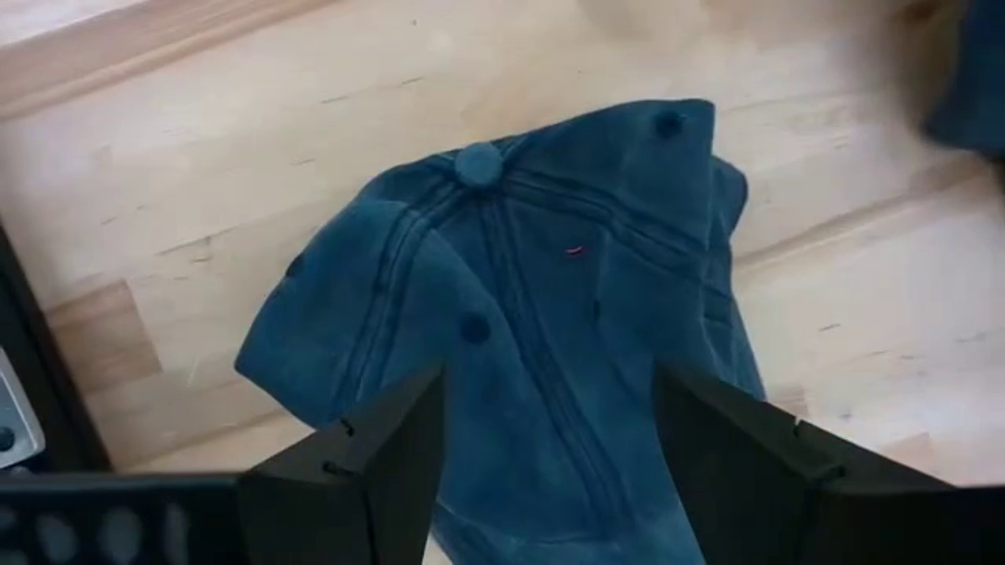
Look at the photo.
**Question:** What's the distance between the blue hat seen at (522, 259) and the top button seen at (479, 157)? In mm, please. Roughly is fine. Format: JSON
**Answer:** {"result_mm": 41}

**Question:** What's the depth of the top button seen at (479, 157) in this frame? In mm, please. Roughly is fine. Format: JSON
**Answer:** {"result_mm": 191}

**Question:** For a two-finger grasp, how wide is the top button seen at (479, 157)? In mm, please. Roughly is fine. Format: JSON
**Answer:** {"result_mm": 18}

